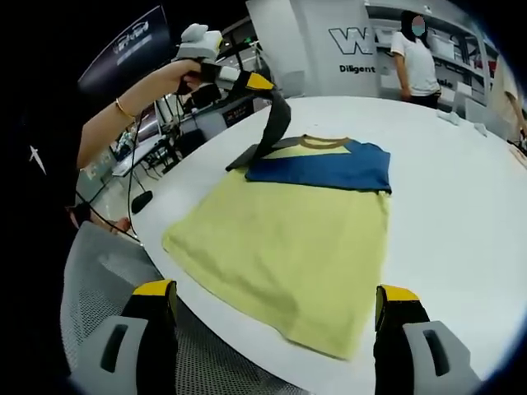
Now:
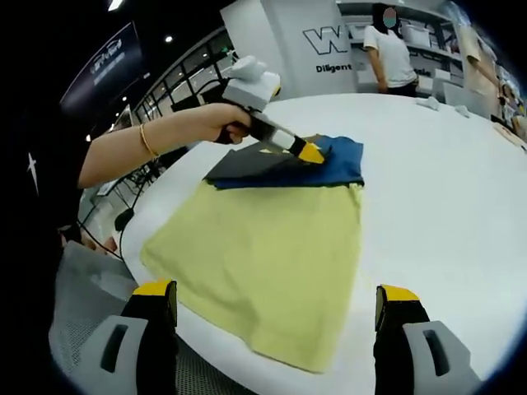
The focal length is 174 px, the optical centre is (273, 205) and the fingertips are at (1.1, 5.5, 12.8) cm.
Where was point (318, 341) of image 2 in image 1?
[349, 332]
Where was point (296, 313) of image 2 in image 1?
[330, 306]
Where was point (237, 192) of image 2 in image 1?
[266, 186]
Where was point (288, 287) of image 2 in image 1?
[323, 281]
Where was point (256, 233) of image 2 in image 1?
[288, 228]
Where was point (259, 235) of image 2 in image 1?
[292, 231]
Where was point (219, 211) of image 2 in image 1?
[248, 203]
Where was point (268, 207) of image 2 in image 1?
[300, 205]
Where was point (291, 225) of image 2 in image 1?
[323, 224]
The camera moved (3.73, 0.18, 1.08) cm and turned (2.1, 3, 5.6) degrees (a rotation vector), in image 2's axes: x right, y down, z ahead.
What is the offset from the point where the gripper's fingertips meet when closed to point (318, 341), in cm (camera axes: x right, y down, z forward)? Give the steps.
Same point in image 1: (349, 332)
Lens distortion: too large to triangulate
Depth ≈ 11.4 cm
Right of the camera ≈ 4.0 cm
Down from the camera ≈ 11.9 cm
From the fingertips = (right, down, depth) - fingertips = (4.0, 11.9, 11.4) - (1.1, 5.5, 12.8) = (2.9, 6.4, -1.4) cm
Between the fingers? no
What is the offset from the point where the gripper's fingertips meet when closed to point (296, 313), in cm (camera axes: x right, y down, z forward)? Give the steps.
Same point in image 1: (330, 306)
Lens distortion: too large to triangulate
Depth ≈ 13.9 cm
Right of the camera ≈ 2.2 cm
Down from the camera ≈ 10.1 cm
From the fingertips = (right, down, depth) - fingertips = (2.2, 10.1, 13.9) - (1.1, 5.5, 12.8) = (1.1, 4.6, 1.1) cm
Between the fingers? no
